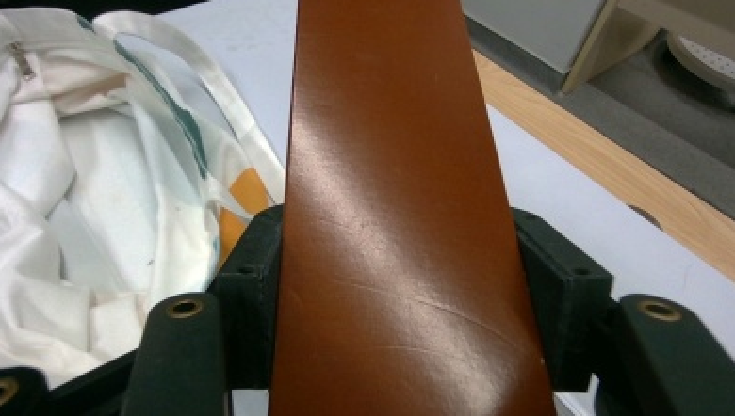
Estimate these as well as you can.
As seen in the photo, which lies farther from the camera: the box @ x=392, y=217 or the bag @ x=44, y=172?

bag

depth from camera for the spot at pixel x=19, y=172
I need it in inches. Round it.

12

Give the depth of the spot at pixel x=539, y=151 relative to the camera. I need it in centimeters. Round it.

40

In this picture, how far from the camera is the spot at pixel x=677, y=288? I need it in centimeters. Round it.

32

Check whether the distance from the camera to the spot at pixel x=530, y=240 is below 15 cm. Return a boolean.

true

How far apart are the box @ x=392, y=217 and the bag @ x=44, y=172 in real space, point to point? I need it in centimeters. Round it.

34

